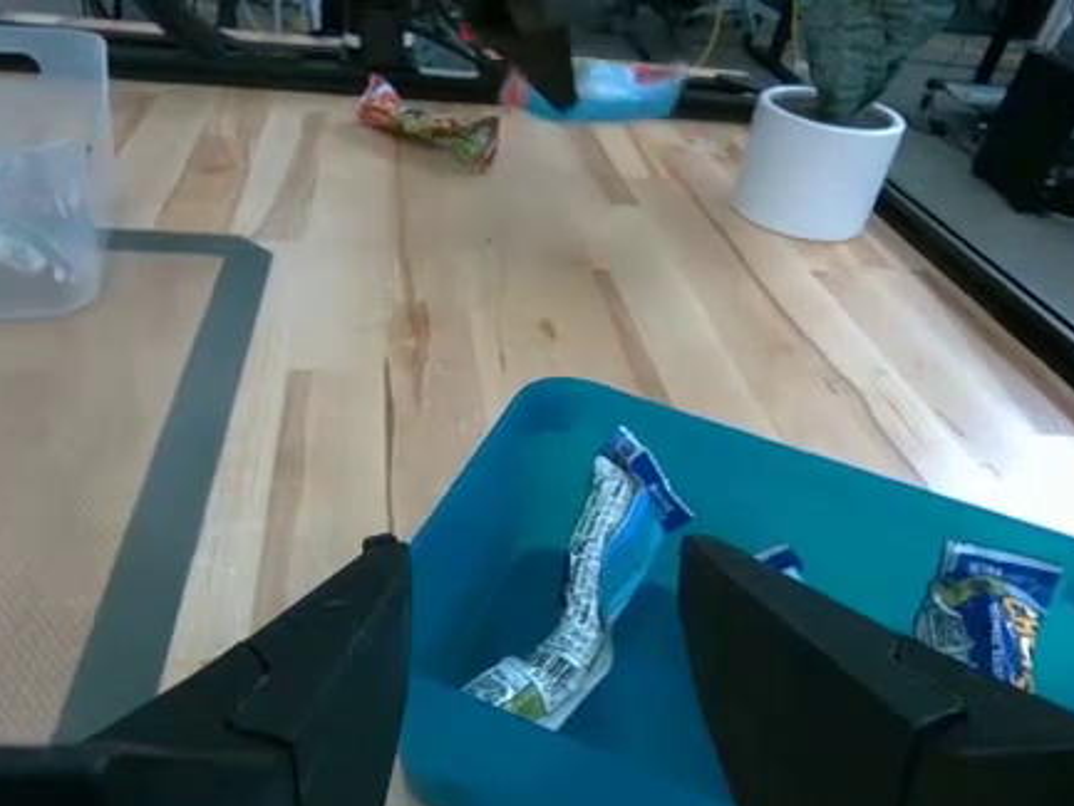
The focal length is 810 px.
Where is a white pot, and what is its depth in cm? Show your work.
Location: (814, 174)
Edge pixels: (748, 147), (885, 183)
Span in pixels = sqrt((885 - 748)^2 + (183 - 147)^2) = 142 px
Actual span: about 9.1 cm
Depth = focal length * actual span / span in pixels = 810 * 9.1 / 142 = 51.9 cm
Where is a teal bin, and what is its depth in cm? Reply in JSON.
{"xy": [599, 794], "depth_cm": 17.4}
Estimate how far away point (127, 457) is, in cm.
31.0
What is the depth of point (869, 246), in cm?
54.4
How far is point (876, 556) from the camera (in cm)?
24.5
